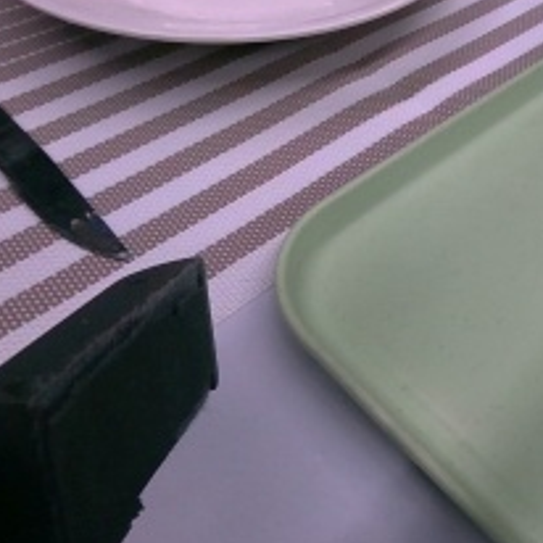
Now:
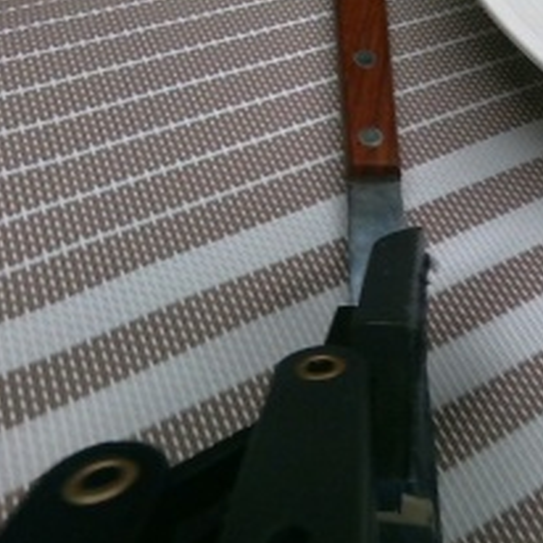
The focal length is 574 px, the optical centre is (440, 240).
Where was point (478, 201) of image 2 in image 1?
[29, 99]
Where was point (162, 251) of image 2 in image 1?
out of view
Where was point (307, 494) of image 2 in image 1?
on the gripper
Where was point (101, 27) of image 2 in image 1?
out of view
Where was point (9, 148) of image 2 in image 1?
out of view
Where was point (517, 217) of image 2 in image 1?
[56, 103]
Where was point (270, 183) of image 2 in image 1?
out of view
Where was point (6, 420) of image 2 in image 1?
out of view
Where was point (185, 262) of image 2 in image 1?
out of view
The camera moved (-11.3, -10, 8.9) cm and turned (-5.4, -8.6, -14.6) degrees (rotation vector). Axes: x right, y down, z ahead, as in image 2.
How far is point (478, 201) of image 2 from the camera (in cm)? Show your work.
Match in image 1: (29, 99)
Lens distortion: small
Without the rotation = (29, 99) rotated by (5.4, 8.6, 14.6) degrees = (187, -30)
Shift in x = 187 - 478 = -291 px
Pixels from centre = 187 - 440 = -253 px
Depth = (focal length * move right - pixels from centre * move ahead) / shift = (574 * (-11.3) - (-253) * 8.9) / (-291) = (-6486.2 - (-2251.7)) / (-291) = -4234.5 / (-291) = 14.6 cm
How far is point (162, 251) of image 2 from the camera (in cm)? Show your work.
Match in image 1: out of view, so can't triangulate
Depth by eye ≈ 12.7 cm
